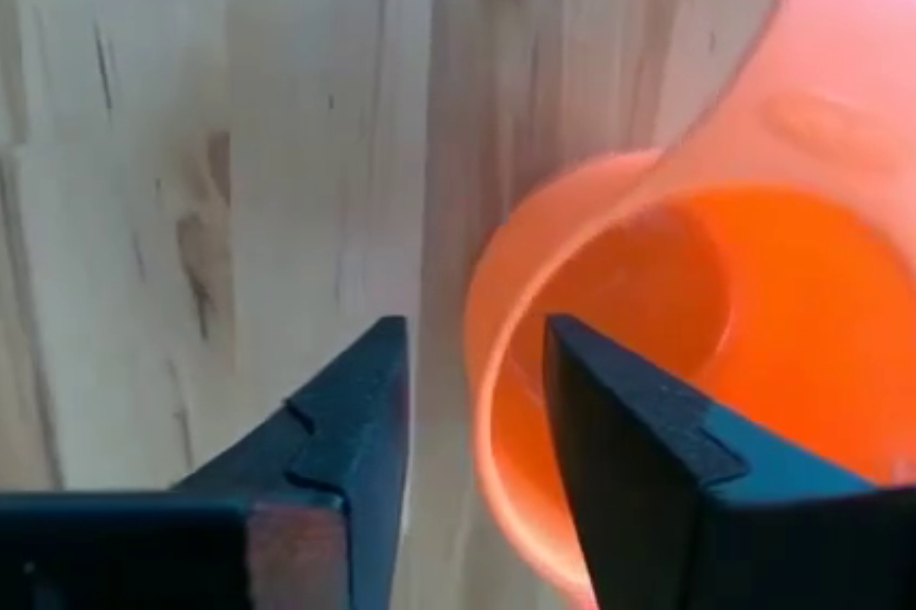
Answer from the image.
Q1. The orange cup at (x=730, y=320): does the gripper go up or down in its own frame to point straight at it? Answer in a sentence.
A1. To aim directly at the orange cup at (x=730, y=320), the end effector must shift, in its own frame, down.

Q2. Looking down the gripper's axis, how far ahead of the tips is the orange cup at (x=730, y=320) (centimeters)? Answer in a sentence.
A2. In the pointing direction, the distance still to close between the jaws and the orange cup at (x=730, y=320) is 5.7 centimeters.

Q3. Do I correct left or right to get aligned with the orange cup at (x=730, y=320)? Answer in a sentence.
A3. To center on the orange cup at (x=730, y=320), the arm must translate right.

